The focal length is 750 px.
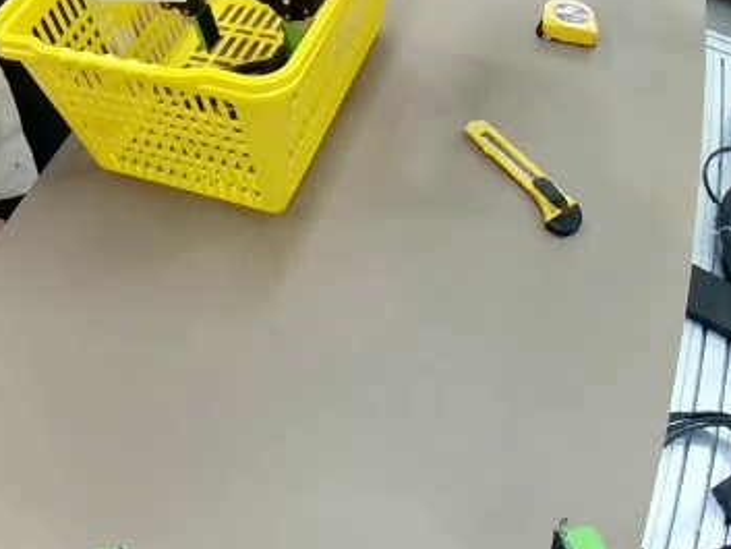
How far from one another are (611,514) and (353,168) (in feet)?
1.21

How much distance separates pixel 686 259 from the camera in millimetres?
624

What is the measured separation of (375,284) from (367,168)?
0.12m

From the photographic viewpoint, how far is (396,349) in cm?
57.5

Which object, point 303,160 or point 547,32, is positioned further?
point 547,32

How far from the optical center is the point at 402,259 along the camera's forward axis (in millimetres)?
618

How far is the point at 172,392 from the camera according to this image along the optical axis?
55.2 centimetres

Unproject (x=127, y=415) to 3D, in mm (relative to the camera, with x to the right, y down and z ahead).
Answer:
(-180, 106, 542)

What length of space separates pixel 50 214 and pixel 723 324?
0.69 meters

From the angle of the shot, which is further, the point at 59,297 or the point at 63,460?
the point at 59,297

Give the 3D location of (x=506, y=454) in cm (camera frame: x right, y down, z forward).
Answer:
(10.4, 13.0, 53.0)

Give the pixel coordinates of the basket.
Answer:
(177, 104)

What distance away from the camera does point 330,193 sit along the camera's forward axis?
0.65m

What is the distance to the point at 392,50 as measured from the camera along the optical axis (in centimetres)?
75.7

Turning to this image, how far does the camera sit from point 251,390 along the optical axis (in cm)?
55.4

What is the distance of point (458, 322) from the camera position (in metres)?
0.59

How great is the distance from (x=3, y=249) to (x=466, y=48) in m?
0.50

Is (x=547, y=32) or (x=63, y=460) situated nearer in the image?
(x=63, y=460)
